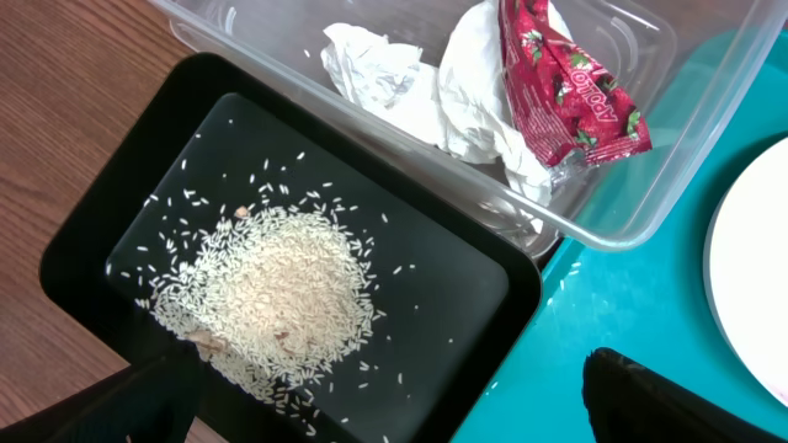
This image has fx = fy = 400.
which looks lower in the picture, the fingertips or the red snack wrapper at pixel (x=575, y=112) the fingertips
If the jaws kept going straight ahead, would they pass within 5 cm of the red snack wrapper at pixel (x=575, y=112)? no
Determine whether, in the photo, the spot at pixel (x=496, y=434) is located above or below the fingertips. below
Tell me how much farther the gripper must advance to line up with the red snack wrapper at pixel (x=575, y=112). 14 cm
